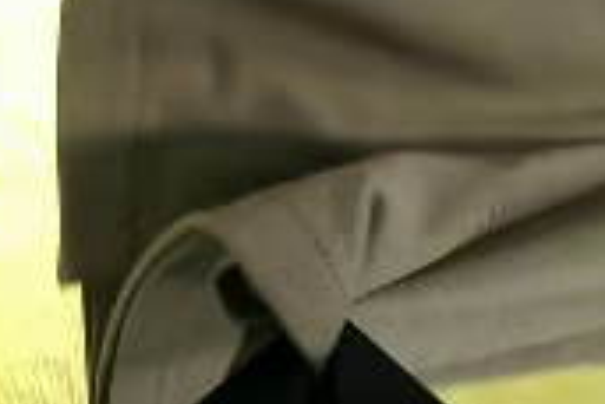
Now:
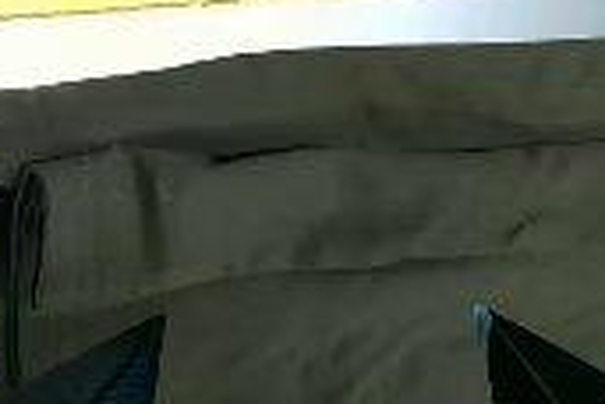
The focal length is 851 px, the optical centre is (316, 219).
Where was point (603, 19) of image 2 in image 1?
out of view
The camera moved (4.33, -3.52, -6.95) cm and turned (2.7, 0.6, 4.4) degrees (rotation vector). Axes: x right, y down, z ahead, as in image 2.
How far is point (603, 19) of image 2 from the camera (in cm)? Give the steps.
Match in image 1: out of view, so can't triangulate
Estimated depth ≈ 34.9 cm
